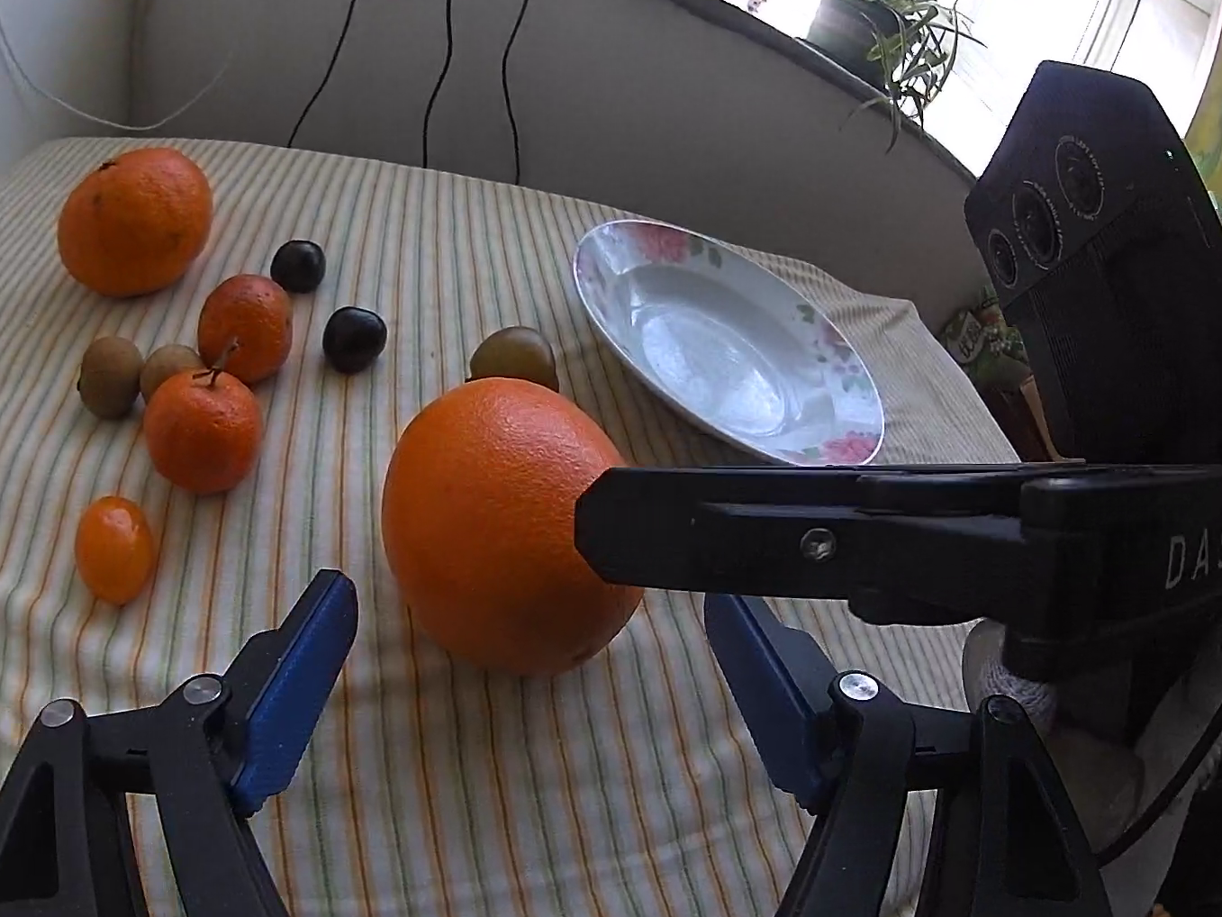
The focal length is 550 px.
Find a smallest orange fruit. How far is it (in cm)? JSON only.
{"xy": [116, 555], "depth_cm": 10.8}
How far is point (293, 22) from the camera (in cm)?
34.0
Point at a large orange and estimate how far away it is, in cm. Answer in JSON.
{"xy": [491, 469], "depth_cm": 10.9}
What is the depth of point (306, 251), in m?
0.210
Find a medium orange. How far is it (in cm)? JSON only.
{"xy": [201, 421], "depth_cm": 12.8}
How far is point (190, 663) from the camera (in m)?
0.109
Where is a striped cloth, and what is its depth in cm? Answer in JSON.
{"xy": [591, 831], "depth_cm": 11.4}
